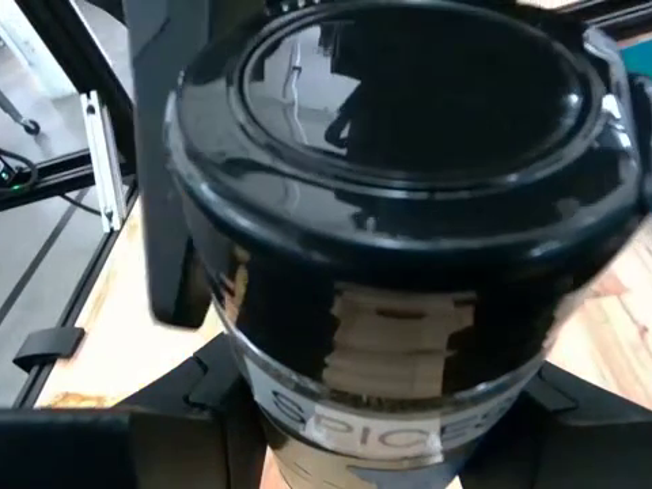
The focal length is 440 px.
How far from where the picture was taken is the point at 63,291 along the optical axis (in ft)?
6.156

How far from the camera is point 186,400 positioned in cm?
6.0

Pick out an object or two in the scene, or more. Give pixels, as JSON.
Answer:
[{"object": "spice jar", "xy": [401, 258]}]

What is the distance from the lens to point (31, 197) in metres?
0.571

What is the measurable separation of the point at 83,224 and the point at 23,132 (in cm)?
177.9

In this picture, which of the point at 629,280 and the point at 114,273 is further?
the point at 114,273

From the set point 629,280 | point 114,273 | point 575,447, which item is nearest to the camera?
point 575,447

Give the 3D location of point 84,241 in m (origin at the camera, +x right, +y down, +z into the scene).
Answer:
(-1.181, -0.017, 2.116)

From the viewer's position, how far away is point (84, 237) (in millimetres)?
2144

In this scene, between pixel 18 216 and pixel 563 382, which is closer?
pixel 563 382

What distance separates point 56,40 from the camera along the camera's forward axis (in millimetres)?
424

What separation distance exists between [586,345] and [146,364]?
0.916 feet

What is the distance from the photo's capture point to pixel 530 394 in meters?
0.065

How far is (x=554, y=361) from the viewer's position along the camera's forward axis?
0.768 feet

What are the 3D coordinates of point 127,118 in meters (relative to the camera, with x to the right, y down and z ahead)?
(-0.223, -0.140, 0.485)

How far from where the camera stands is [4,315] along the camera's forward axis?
6.080 feet

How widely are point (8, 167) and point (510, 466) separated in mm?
702
